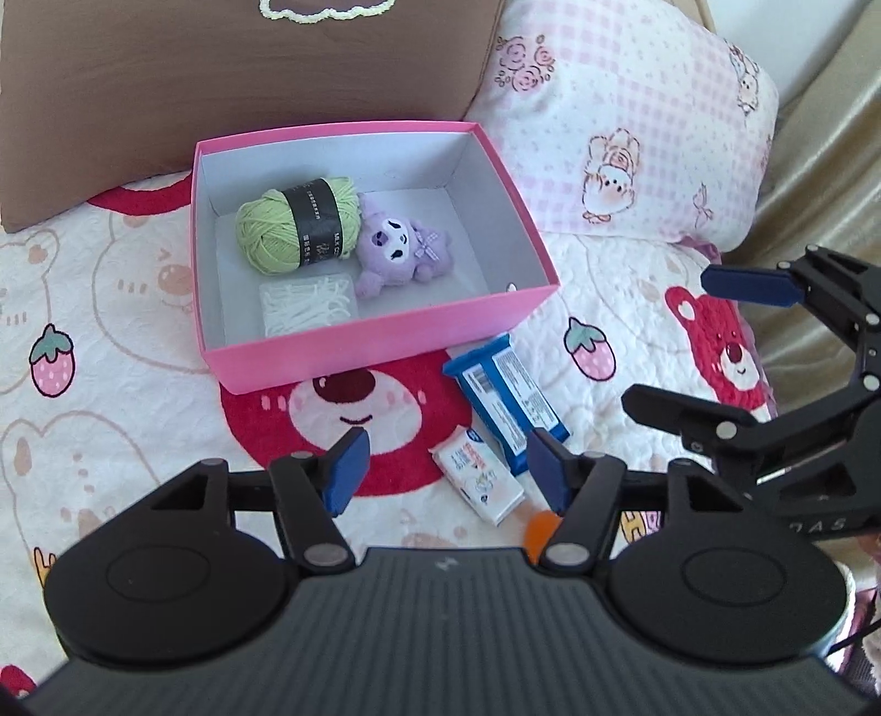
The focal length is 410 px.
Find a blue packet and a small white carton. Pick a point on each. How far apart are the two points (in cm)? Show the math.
Blue packet: pixel (507, 397), depth ≈ 37.9 cm
Small white carton: pixel (477, 477), depth ≈ 33.7 cm
Gap across the image ≈ 7.1 cm
Depth gap = 37.9 − 33.7 = 4.2 cm
Total distance = √(gap across the image² + depth gap²) = √(7.1² + 4.2²) = 8.2 cm
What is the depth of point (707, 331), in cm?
52.7
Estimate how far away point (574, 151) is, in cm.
44.8
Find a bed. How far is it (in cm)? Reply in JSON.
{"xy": [110, 342], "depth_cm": 29.2}
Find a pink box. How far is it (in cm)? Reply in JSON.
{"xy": [386, 336], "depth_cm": 30.9}
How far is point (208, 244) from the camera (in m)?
0.318
